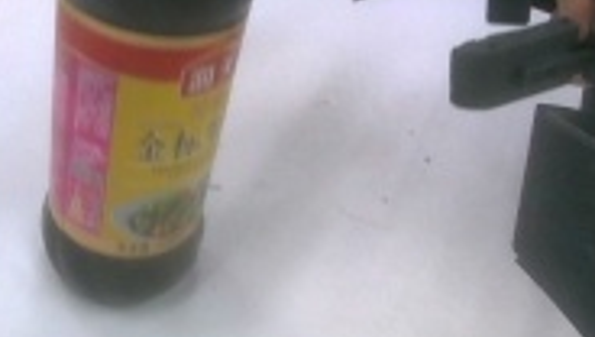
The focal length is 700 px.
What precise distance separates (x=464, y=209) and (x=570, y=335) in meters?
0.075

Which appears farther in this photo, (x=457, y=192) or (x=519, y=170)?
(x=519, y=170)

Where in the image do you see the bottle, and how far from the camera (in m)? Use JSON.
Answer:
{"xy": [160, 17], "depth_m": 0.188}

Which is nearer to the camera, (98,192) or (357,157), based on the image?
(98,192)

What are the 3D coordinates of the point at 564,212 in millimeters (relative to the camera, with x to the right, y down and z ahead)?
(33, 5, 96)

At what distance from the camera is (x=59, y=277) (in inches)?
10.64

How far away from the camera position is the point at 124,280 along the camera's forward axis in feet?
0.856

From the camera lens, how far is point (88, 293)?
266 millimetres

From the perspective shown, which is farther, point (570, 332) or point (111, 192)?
point (570, 332)

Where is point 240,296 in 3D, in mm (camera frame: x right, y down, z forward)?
(-25, 53, 301)

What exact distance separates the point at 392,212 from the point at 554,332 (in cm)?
8.5

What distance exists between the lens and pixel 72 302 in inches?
10.77

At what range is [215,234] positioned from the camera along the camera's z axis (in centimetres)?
32.1

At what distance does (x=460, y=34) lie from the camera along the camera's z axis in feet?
1.713

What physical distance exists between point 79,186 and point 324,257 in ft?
0.434

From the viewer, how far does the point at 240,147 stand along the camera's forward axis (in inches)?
14.53

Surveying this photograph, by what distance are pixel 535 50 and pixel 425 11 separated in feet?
1.011

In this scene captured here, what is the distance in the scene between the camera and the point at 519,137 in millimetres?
442
